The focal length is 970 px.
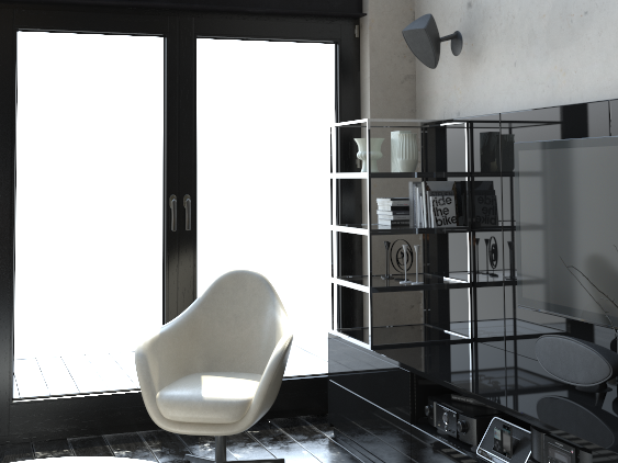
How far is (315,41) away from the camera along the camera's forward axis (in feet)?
19.1

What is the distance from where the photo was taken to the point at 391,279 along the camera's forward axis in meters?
5.38

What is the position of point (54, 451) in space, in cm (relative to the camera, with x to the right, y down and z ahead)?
(-132, 113, 523)

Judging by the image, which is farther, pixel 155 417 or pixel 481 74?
pixel 481 74

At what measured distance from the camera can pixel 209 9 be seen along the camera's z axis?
5556 millimetres

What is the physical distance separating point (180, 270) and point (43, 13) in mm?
1637

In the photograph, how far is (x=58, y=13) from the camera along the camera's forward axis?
5309mm

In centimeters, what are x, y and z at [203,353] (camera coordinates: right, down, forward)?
(-53, 60, 498)

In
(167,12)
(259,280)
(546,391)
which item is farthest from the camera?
(167,12)

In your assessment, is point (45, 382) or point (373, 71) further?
point (45, 382)

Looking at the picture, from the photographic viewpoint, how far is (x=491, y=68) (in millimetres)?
5054

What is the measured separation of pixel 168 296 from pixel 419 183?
1.56 m

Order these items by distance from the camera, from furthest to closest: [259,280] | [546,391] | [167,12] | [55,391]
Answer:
[55,391]
[167,12]
[259,280]
[546,391]

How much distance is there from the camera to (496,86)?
5.01m

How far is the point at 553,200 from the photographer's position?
430cm

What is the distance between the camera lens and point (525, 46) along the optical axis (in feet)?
15.5

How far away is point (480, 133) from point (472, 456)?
1.74m

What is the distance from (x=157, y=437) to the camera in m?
5.49

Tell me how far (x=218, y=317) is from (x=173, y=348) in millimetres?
312

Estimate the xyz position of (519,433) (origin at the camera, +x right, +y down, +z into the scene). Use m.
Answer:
(0.81, 0.77, 3.87)

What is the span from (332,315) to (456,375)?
1313mm

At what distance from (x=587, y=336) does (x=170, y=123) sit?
2609 mm

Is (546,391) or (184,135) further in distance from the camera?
(184,135)
